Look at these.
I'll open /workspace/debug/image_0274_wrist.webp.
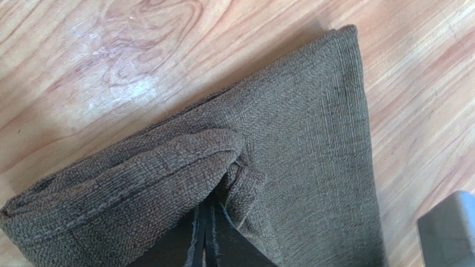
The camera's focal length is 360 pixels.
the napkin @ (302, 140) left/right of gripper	right
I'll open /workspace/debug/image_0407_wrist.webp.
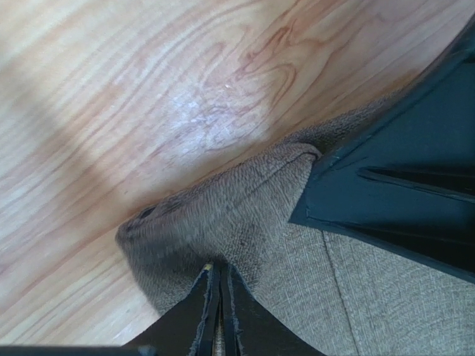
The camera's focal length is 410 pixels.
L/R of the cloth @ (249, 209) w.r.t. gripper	right
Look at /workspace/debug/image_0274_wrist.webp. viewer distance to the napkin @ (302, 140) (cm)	17.2
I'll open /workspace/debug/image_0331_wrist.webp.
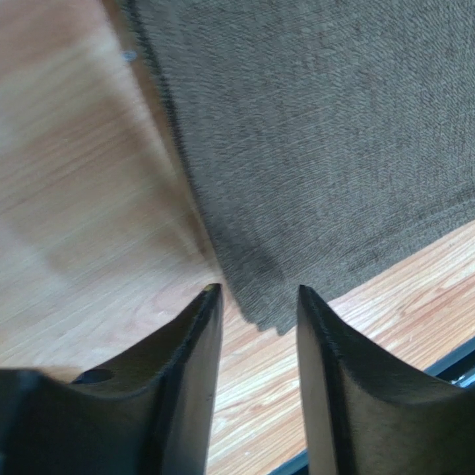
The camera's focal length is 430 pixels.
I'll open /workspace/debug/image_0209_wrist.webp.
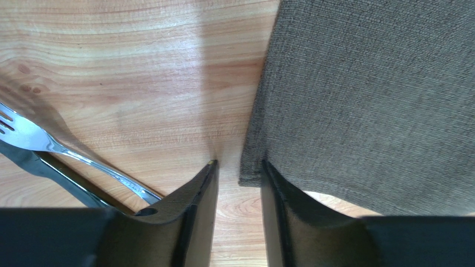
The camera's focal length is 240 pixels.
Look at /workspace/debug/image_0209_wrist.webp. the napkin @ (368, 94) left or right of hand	right
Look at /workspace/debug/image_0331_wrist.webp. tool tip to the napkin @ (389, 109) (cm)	7.9
